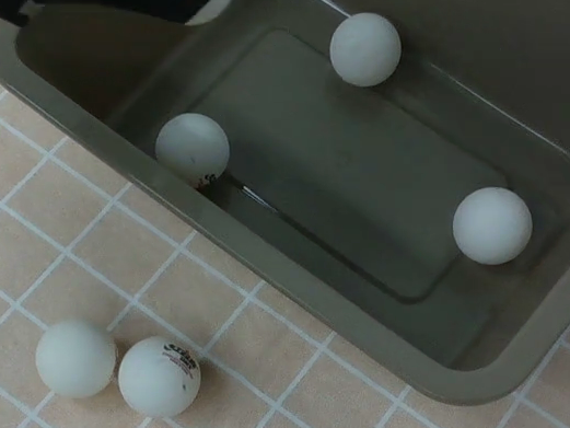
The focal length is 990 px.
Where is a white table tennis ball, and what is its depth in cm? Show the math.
Location: (492, 224)
Opposite edges: (453, 226), (532, 226)
Apparent span = 532 - 453 = 79 px
True span ≈ 4.0 cm
Depth = focal length * true span / apparent span = 990 * 4.0 / 79 = 50.1 cm
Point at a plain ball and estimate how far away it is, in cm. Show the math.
Location: (365, 44)
Opposite edges: (365, 13), (365, 85)
Apparent span = 85 - 13 = 72 px
True span ≈ 3.9 cm
Depth = focal length * true span / apparent span = 990 * 3.9 / 72 = 53.6 cm
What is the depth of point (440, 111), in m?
0.577
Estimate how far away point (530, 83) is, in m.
0.555
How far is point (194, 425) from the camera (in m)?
0.501
